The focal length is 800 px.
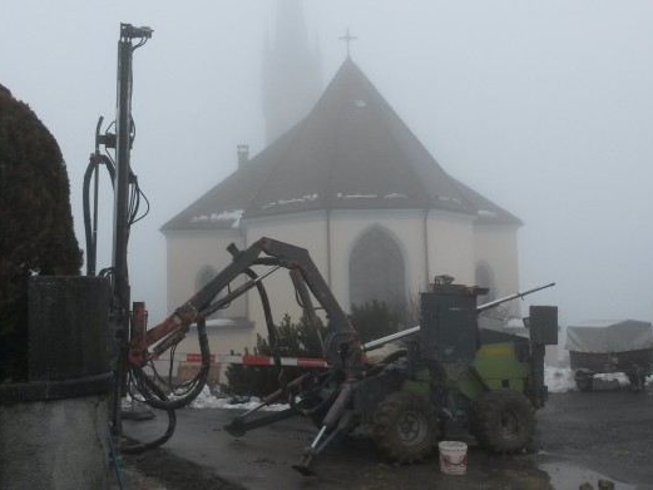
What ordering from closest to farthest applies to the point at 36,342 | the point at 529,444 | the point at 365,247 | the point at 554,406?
the point at 36,342
the point at 529,444
the point at 554,406
the point at 365,247

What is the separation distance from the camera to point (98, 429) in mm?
5176

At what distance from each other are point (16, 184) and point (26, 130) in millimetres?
409

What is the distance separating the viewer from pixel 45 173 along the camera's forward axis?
5279mm

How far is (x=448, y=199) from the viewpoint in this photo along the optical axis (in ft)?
83.6

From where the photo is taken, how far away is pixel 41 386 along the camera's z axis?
4.83 metres

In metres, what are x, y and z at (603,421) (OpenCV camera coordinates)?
(3.86, 2.46, 11.22)

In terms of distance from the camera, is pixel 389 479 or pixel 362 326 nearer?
pixel 389 479

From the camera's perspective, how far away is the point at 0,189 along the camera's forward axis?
499 cm

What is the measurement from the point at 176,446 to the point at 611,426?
5.73m

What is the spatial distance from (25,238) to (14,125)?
0.73 meters

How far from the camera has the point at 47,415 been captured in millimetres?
4858

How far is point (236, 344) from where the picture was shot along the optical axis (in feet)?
89.8

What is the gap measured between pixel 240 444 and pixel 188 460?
47.7 inches

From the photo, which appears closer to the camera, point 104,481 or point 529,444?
point 104,481

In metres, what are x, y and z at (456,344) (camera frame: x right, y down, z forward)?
(1.44, 1.10, 8.91)

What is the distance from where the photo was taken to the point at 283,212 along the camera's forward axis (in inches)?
983

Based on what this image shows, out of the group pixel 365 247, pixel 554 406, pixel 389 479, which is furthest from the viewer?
pixel 365 247

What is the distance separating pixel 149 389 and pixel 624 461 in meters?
5.00

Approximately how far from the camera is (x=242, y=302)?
94.7 feet

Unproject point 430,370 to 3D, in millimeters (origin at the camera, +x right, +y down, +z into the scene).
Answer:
(1160, 1397, 8967)

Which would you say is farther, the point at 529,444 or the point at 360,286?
the point at 360,286

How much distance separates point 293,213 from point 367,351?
1472 cm
